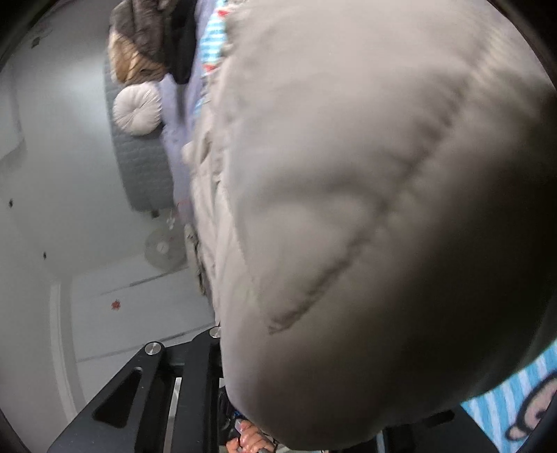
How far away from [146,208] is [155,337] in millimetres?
1312

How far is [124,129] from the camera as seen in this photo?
3.500ft

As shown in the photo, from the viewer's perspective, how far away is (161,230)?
2097 mm

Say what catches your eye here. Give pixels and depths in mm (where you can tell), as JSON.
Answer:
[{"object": "fan", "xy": [164, 247], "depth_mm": 2139}, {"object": "jacket", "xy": [366, 209]}]

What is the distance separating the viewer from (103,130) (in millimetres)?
1109

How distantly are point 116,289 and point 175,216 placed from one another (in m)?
1.277

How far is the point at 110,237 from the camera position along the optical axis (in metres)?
1.866

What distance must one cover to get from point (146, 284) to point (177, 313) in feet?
1.773

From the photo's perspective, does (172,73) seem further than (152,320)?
No

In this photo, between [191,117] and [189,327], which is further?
[189,327]

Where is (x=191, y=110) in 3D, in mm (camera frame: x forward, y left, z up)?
(484, 223, 347)

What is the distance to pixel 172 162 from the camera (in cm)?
126.8

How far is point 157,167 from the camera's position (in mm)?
1469

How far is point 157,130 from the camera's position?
48.66 inches

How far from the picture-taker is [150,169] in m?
1.468

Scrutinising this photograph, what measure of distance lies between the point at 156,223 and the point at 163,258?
0.417 metres

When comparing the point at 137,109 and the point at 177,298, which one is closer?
the point at 137,109

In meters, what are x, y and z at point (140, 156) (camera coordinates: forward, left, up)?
(1.349, 1.029, 0.631)
